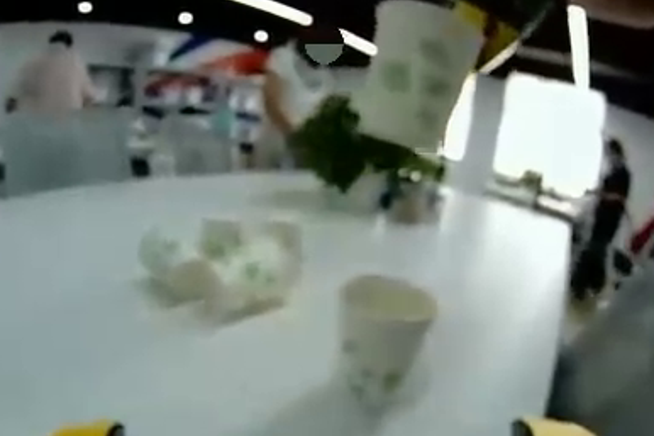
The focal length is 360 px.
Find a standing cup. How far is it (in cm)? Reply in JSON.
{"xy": [385, 338], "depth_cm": 23.1}
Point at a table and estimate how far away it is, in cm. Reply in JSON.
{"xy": [2, 367], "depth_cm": 22.5}
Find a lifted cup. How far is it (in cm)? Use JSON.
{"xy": [422, 67], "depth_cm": 16.2}
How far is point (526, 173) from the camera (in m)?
3.542
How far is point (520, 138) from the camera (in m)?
4.191
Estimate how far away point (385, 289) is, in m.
0.280
